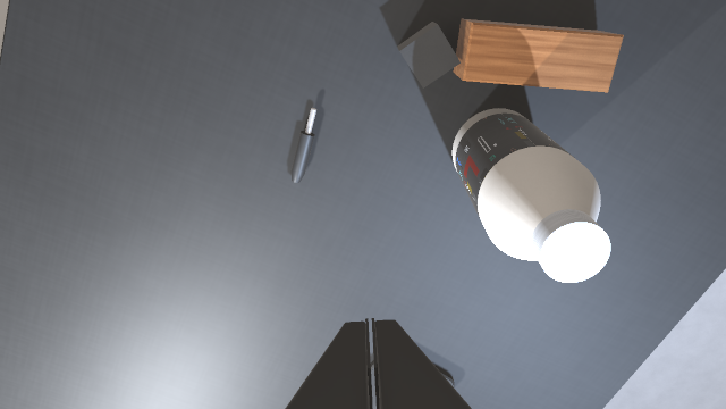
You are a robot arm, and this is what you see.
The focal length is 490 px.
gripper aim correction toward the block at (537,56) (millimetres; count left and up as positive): (-104, 35)
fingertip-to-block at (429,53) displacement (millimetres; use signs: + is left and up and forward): (-42, 35, 221)
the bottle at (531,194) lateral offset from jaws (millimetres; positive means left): -80
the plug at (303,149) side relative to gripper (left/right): left
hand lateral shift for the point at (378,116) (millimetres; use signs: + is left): -14
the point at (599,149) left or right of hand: right
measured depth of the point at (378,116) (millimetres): 339
